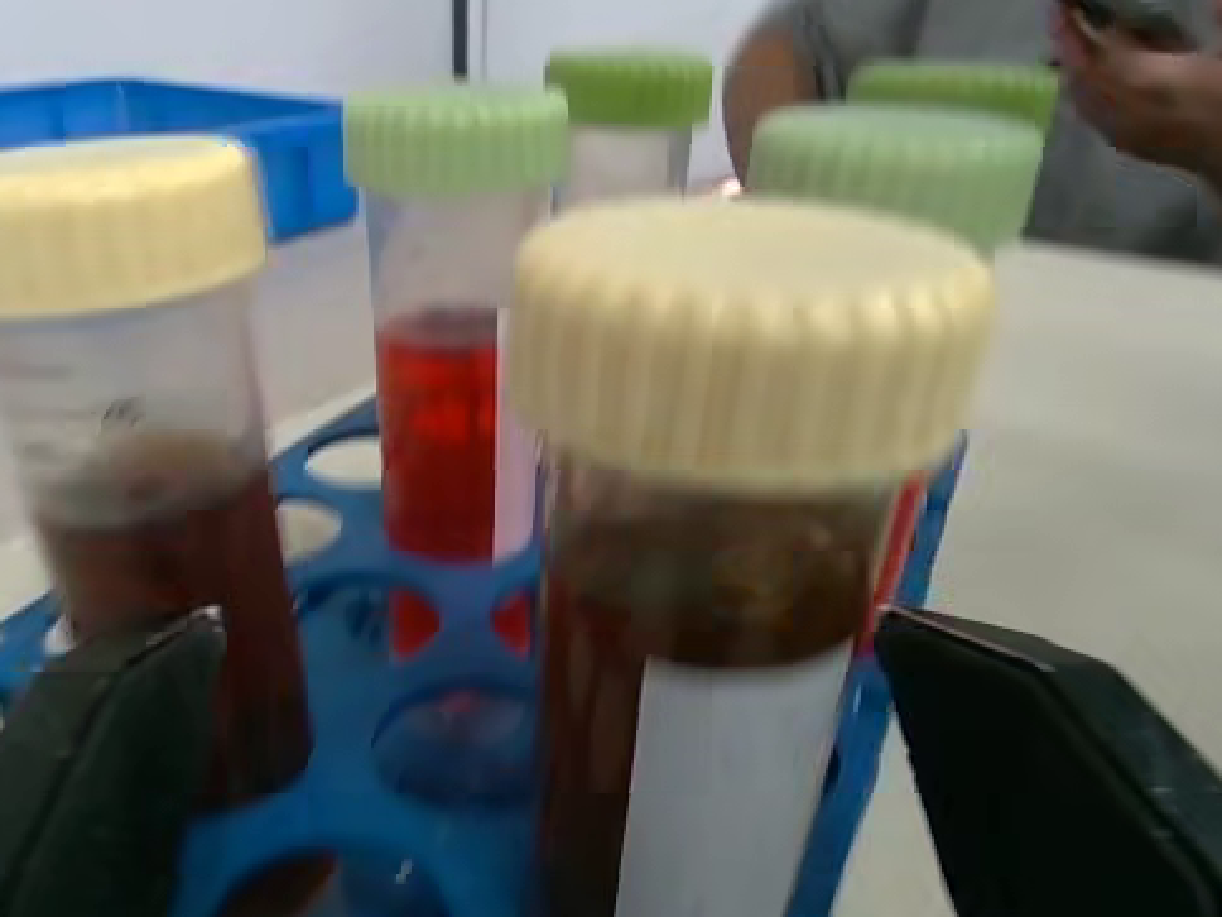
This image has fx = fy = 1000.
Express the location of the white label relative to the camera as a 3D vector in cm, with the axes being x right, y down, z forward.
(2.2, 1.3, 8.3)

